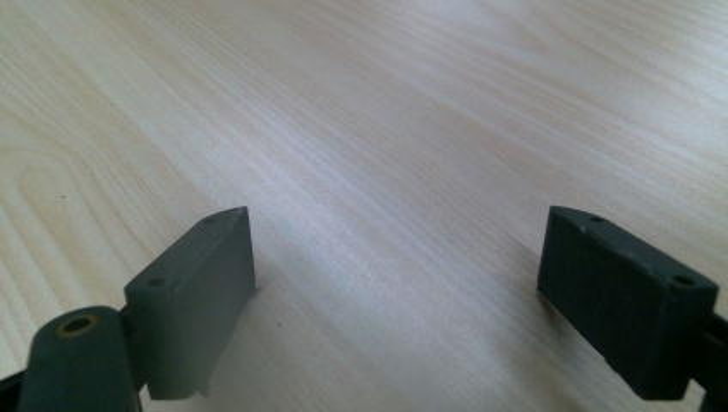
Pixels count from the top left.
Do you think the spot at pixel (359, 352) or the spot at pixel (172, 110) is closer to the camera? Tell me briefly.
The spot at pixel (359, 352), it seems.
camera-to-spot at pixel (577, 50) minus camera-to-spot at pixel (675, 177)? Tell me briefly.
Approximately 0.029 metres.
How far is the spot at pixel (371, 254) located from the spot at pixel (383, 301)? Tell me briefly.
Best guess: 0.014 metres.
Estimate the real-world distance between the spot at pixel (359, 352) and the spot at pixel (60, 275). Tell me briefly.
Somewhere around 0.087 metres.
